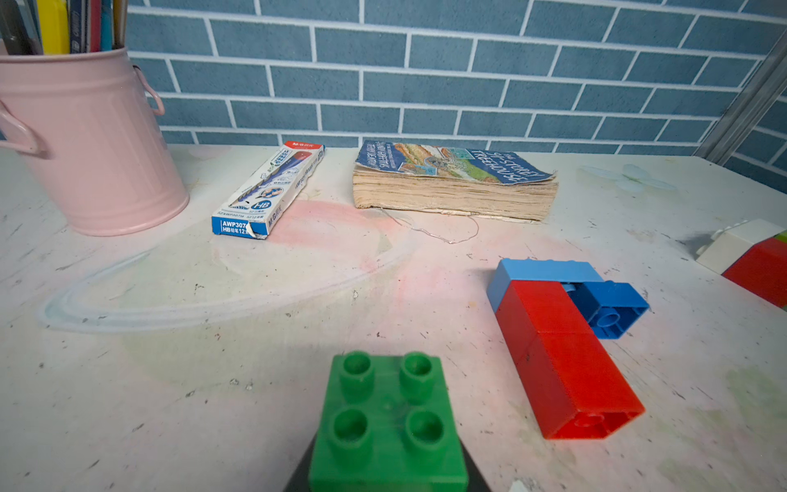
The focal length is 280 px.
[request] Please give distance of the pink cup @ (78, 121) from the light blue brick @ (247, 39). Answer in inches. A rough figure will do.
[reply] 10 inches
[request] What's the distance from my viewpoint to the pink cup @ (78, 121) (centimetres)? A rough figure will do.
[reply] 19 centimetres
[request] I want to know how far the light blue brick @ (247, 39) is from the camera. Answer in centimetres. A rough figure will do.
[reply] 36 centimetres
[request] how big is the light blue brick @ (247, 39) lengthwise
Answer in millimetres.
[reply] 120 millimetres
